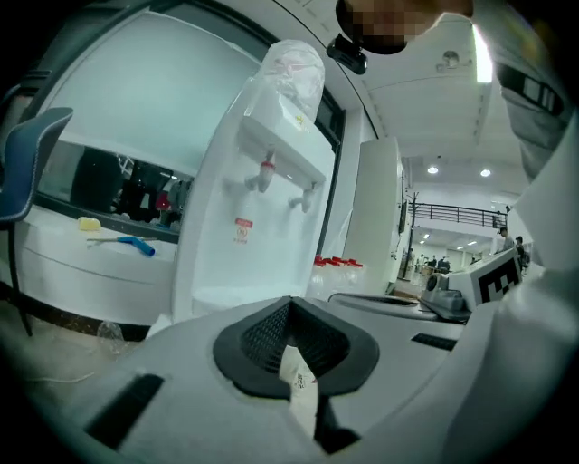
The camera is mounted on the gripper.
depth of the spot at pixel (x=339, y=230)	134.1 cm.
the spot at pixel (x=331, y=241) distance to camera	138.5 cm.
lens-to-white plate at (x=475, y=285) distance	Not in frame.
